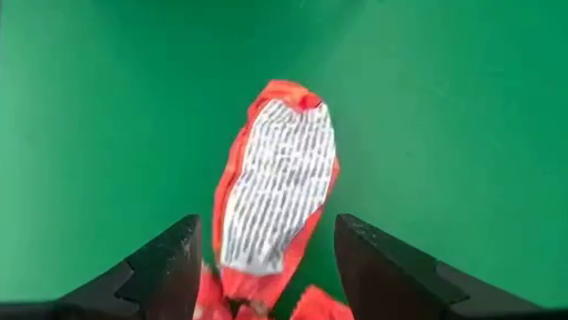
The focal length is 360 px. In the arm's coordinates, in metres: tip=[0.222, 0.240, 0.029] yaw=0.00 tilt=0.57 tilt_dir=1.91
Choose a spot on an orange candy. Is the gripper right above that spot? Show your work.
Orange candy: pixel (273, 199)
Spot straight below the gripper: (276, 232)
Error right in the picture ≈ -0.001 m
Error up in the picture ≈ 0.011 m
Picture right, in the arm's axes = (cos(yaw), sin(yaw)) = (cos(0.00), sin(0.00)) = (1.000, 0.000)
Picture up, in the arm's axes = (-sin(yaw), cos(yaw)) = (0.000, 1.000)
Move = error right × picture right + error up × picture up = -0.001 × (1.000, 0.000) + 0.011 × (0.000, 1.000) = (-0.001, 0.011) m
Goal = tip + move = (0.222, 0.240) + (-0.001, 0.011) = (0.221, 0.251) m
Length of the move = √((-0.001)² + 0.011²) = 0.011 m
Lined up (within 0.02 m)? 0.011 < 0.02, so yes
